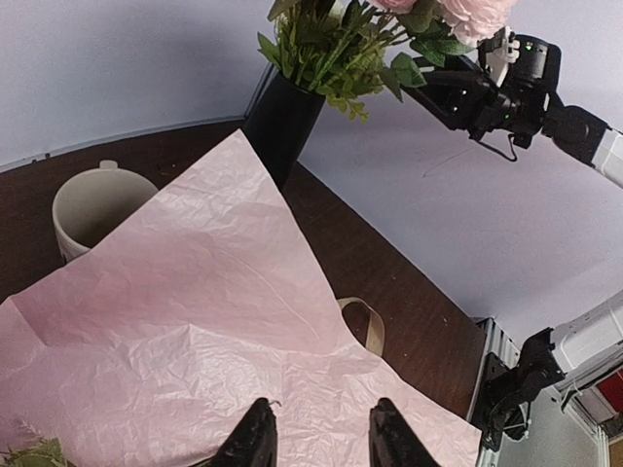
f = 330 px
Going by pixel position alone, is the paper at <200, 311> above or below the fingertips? Above.
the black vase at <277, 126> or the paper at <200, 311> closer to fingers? paper
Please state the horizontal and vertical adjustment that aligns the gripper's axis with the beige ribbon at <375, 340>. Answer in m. 0.073 right, then 0.216 down
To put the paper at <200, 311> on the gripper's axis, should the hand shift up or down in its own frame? down
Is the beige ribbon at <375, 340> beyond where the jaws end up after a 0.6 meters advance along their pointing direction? No.
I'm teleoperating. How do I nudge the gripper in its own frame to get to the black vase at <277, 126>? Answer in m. 0.056 left, then 0.059 up, then 0.343 forward
